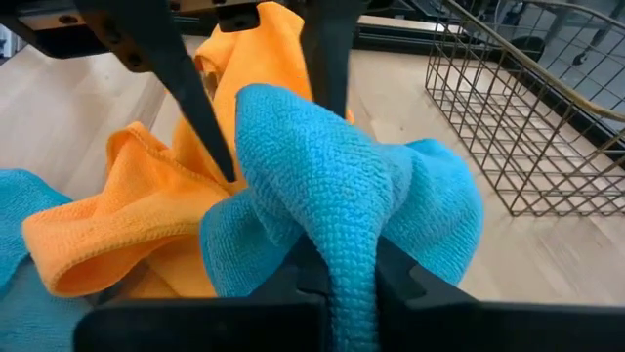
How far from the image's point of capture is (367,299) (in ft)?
0.24

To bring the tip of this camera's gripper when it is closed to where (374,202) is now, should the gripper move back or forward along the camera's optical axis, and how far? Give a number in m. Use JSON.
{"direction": "back", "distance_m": 0.024}

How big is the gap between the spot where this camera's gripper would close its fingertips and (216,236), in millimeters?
48

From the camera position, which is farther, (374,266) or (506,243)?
(506,243)

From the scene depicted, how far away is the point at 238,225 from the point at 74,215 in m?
0.14

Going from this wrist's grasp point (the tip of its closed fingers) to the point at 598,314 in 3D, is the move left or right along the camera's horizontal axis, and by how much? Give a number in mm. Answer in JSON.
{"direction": "right", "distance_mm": 21}

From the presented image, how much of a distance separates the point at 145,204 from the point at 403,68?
431 millimetres

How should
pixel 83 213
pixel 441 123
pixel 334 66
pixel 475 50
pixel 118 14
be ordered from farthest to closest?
pixel 475 50 → pixel 441 123 → pixel 83 213 → pixel 334 66 → pixel 118 14

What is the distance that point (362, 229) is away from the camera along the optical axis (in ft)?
0.26

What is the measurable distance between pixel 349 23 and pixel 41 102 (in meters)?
0.35

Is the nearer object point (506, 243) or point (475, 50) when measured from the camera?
point (506, 243)

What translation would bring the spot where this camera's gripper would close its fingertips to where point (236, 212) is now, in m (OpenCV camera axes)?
(-0.039, -0.006, 0.008)

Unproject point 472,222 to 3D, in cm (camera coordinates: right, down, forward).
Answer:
(5.8, 1.6, 11.7)

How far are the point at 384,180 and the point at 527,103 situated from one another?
479 mm

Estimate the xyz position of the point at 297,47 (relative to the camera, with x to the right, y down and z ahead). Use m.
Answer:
(-0.019, -0.143, 0.347)

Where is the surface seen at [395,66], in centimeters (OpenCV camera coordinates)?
(12.5, -17.5, 49.6)

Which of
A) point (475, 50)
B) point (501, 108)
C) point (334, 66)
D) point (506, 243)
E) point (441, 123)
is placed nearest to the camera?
point (334, 66)

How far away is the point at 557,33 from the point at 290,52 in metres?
3.55

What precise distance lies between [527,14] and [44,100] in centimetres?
430.9

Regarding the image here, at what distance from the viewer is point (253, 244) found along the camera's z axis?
0.11m

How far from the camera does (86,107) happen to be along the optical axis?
1.057 ft

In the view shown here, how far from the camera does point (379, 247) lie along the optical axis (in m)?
0.08

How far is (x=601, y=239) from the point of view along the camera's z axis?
0.934 feet

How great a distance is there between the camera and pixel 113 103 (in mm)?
333

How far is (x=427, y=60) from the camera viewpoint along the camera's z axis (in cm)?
52.9

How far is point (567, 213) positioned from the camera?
300 mm
